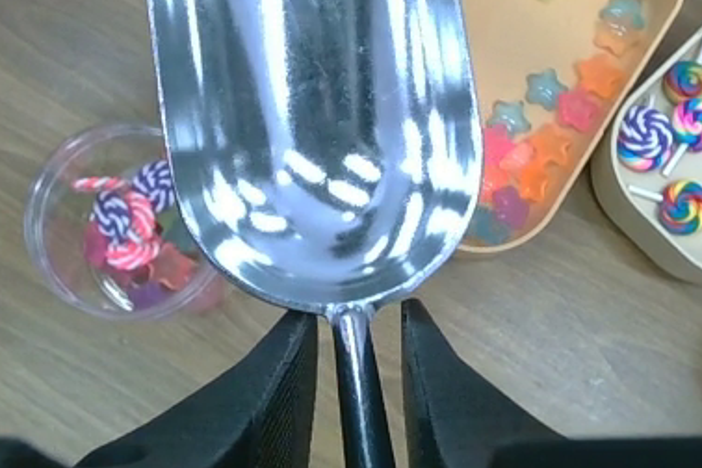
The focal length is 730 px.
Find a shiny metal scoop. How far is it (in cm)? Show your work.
Pixel: (320, 119)
Opposite edges: (193, 236), (475, 189)
Size in pixels = √((475 - 193)² + (236 - 189)²) = 286 px
True size ≈ 5.6 cm
Distance = focal length × true size / size in pixels = 730 × 5.6 / 286 = 14.3 cm
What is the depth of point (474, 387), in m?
0.097
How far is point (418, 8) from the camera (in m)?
0.146
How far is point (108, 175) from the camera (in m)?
0.351
